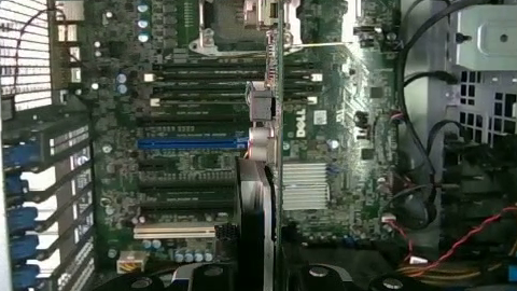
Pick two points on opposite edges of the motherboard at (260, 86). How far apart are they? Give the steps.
True size ≈ 29.3 cm
Endpoints: (72, 94), (392, 82)
Size in the image = √((392 − 72)² + (94 − 82)²) = 320 px
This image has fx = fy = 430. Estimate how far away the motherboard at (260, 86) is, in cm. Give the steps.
Depth = focal length × true size ÷ size in the image = 430 × 29.3 ÷ 320 = 39.4 cm
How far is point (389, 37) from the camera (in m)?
0.391
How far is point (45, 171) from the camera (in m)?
0.293
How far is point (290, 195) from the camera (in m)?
0.396
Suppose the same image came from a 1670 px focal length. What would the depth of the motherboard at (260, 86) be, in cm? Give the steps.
Depth = focal length × true size ÷ size in the image = 1670 × 29.3 ÷ 320 = 152.9 cm
